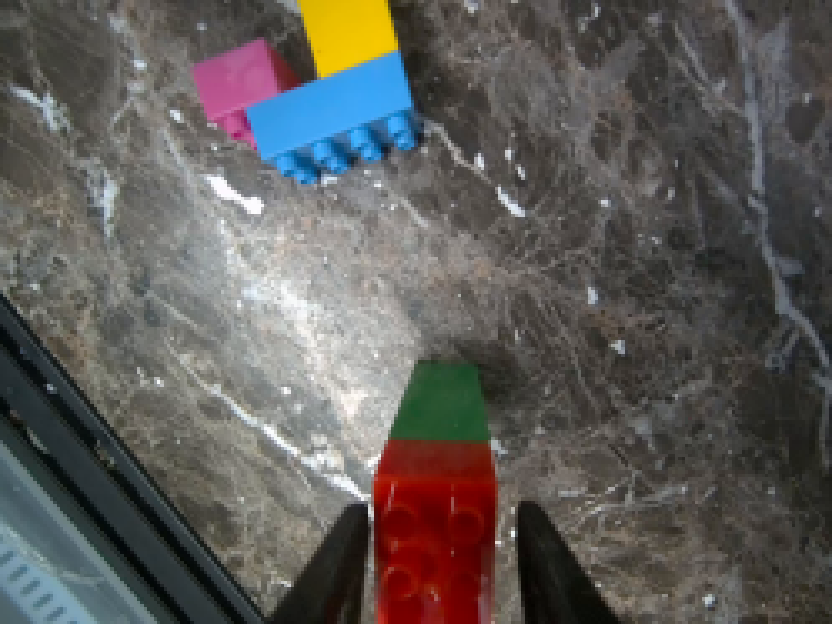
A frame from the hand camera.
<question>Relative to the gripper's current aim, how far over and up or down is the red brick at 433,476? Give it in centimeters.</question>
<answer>0.1 cm left and 1.5 cm up</answer>
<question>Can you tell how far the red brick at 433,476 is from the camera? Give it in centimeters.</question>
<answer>About 9.0 cm</answer>
